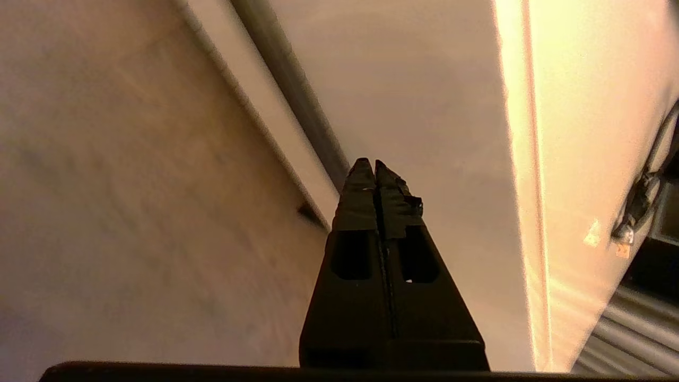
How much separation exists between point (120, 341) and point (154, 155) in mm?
270

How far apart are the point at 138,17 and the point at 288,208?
36.2 centimetres

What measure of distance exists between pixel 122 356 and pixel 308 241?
350mm

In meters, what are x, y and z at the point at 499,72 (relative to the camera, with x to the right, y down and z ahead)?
(0.059, -0.045, 0.126)

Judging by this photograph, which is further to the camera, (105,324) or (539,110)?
(105,324)

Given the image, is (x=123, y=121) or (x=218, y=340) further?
(x=218, y=340)

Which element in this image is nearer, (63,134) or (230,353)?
(63,134)

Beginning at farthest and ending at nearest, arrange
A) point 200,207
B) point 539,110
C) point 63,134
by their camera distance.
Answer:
point 200,207 > point 63,134 > point 539,110

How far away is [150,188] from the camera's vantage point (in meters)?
0.47

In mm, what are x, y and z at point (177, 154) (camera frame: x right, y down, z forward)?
(-232, -55, 483)

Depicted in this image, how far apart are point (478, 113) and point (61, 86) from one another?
17.96 inches

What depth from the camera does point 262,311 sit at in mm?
648

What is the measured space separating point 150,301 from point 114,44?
13.88 inches

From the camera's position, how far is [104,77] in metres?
0.41

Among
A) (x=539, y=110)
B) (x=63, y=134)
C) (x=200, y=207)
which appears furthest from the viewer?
(x=200, y=207)

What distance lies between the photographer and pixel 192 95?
0.48m

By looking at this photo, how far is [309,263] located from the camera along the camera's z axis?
705 mm

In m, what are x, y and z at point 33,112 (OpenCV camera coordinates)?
(-0.341, -0.090, 0.373)

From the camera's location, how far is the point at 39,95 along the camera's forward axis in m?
0.37

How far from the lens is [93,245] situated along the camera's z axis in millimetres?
442

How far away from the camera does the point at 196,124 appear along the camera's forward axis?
0.49 meters

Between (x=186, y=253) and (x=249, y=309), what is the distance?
0.17 metres

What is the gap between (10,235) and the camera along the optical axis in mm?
386
